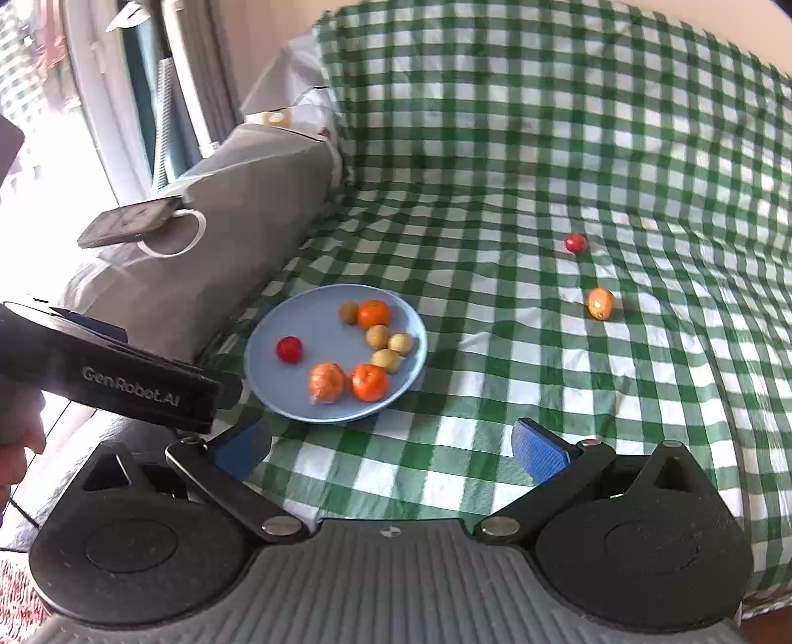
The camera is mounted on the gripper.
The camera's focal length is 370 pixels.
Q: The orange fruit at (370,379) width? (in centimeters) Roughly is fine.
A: 4
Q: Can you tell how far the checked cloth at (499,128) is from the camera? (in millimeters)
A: 587
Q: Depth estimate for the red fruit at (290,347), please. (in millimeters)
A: 393
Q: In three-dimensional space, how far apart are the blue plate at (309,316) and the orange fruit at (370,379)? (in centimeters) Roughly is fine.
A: 14
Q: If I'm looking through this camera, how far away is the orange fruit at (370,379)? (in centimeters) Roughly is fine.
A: 35
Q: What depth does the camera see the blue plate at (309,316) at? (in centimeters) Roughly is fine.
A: 44
